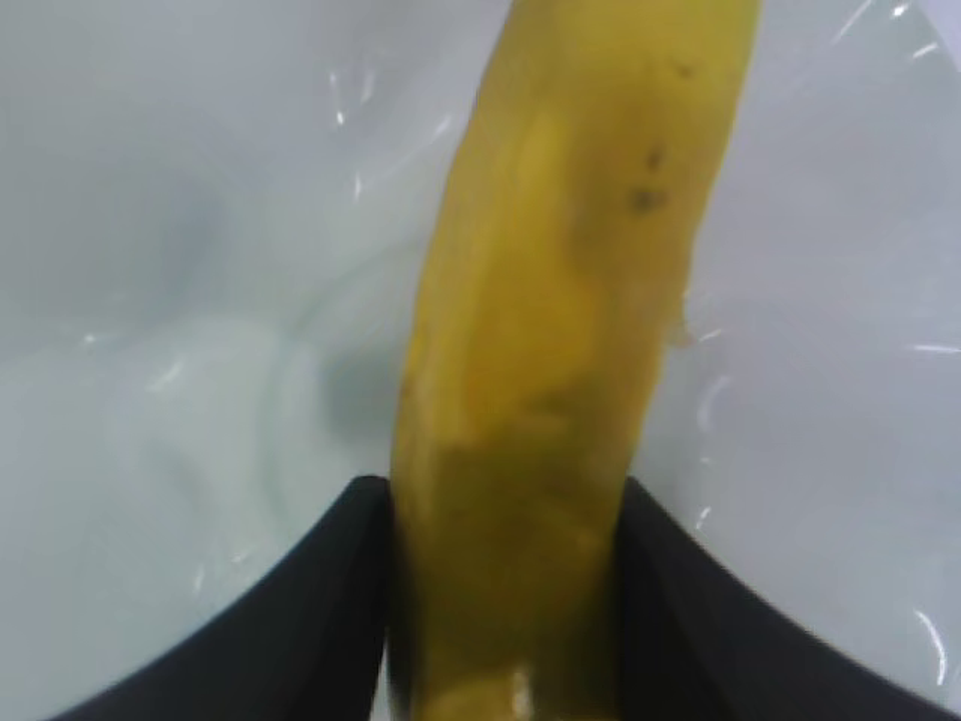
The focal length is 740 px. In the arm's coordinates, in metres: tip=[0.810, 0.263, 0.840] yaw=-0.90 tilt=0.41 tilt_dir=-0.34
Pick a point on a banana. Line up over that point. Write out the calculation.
Banana: pixel (556, 329)
Going straight down, the gripper lands at: (495, 530)
Gap right in the image ≈ -0.002 m
Gap up in the image ≈ 0.036 m
Image right, in the arm's axes = (cos(yaw), sin(yaw)) = (cos(-0.90), sin(-0.90)) = (0.622, -0.783)
Image up, in the arm's axes = (-sin(yaw), cos(yaw)) = (0.783, 0.622)
Move = gap right × image right + gap up × image up = -0.002 × (0.622, -0.783) + 0.036 × (0.783, 0.622) = (0.027, 0.024) m
New position = tip + move = (0.810, 0.263) + (0.027, 0.024) = (0.837, 0.287) m
Length of the move = √(0.027² + 0.024²) = 0.036 m
Already lined up (within 0.02 m)? 0.036 ≥ 0.02, so no
